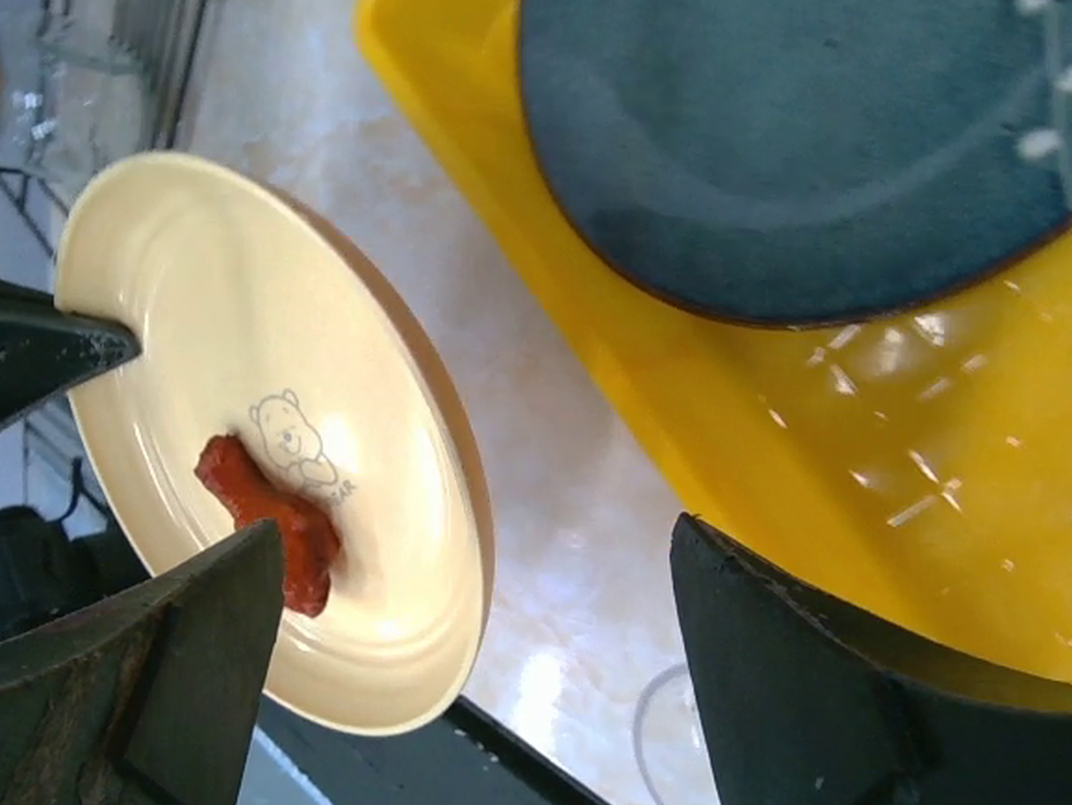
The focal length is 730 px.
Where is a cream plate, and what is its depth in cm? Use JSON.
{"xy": [279, 340], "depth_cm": 22.9}
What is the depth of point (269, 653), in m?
0.136
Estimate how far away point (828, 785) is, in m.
0.081
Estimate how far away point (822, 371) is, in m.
0.245
